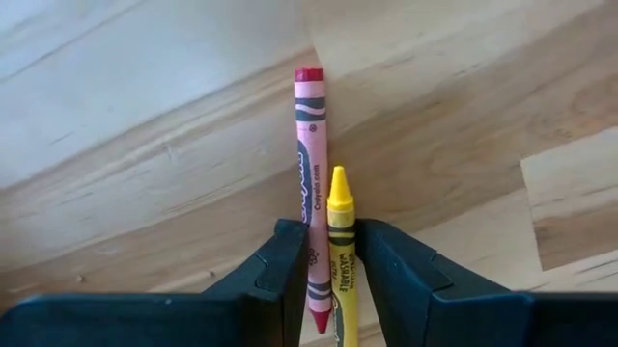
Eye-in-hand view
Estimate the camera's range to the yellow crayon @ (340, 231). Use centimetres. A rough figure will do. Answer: Roughly 9 centimetres.
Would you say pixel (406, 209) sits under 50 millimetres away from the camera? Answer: No.
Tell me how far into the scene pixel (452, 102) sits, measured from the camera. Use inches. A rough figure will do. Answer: Maybe 3 inches.
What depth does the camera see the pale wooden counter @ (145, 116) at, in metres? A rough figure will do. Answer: It's roughly 0.09 metres from the lens.
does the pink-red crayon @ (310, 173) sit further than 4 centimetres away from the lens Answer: Yes.
